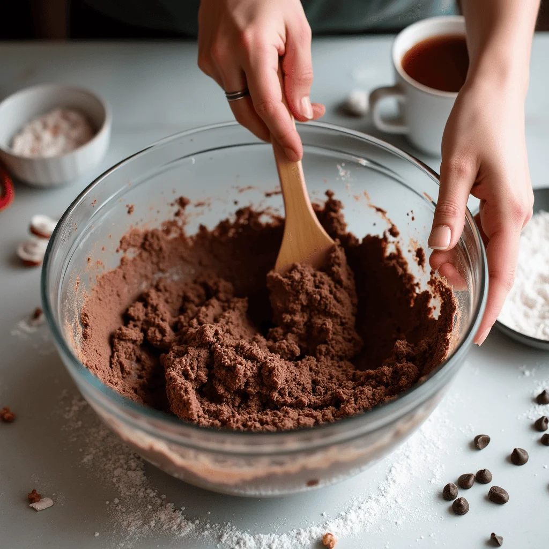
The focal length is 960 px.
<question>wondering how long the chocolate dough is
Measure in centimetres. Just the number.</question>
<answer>21.8</answer>
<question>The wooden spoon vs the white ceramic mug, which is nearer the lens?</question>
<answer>wooden spoon</answer>
